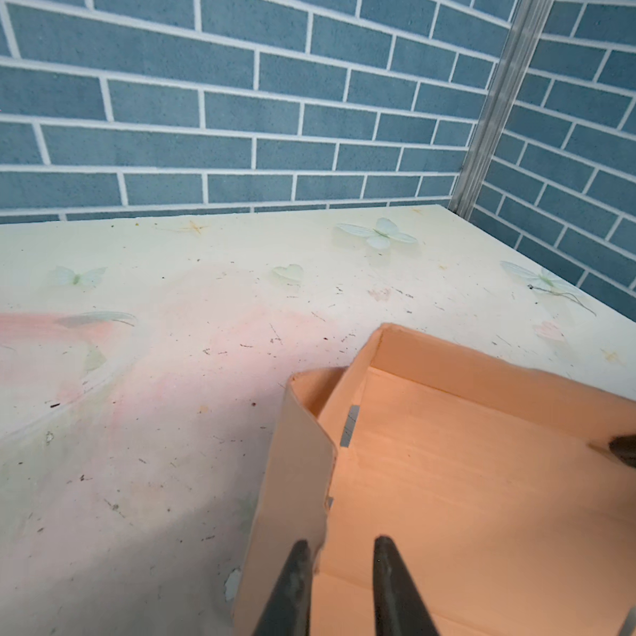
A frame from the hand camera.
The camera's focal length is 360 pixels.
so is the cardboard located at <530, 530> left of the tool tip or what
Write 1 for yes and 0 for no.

0

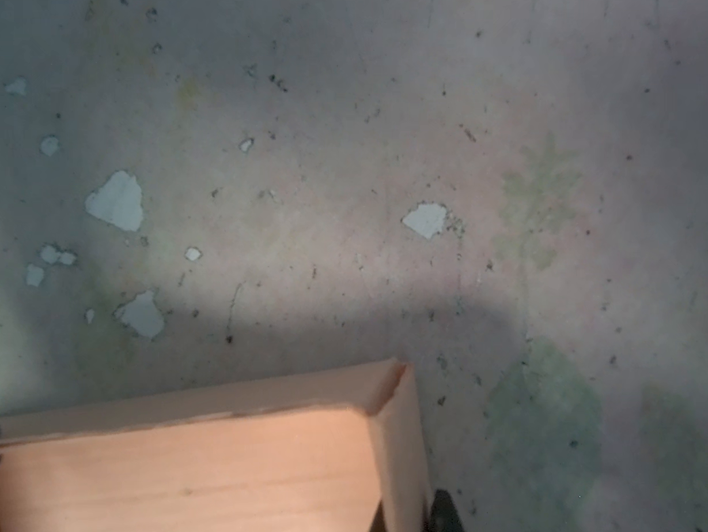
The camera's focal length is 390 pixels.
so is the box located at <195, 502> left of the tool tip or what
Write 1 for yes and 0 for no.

1

